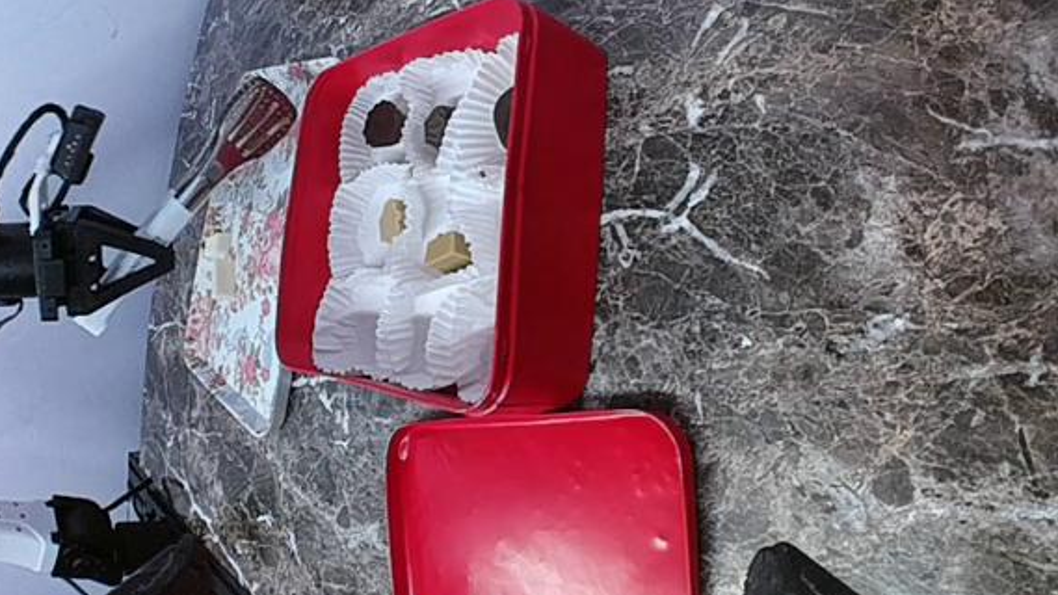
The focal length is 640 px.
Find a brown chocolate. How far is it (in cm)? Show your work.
Location: (385, 121)
Edges: (380, 147), (389, 103)
Size in the image = sqrt((389 - 380)^2 + (147 - 103)^2) = 45 px
Physical size ≈ 2.8 cm
Distance = focal length * physical size / size in the image = 640 * 2.8 / 45 = 39.8 cm
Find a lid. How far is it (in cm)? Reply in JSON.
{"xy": [545, 530], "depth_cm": 27.9}
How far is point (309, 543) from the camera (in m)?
0.422
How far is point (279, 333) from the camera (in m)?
0.369
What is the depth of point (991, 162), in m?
0.167
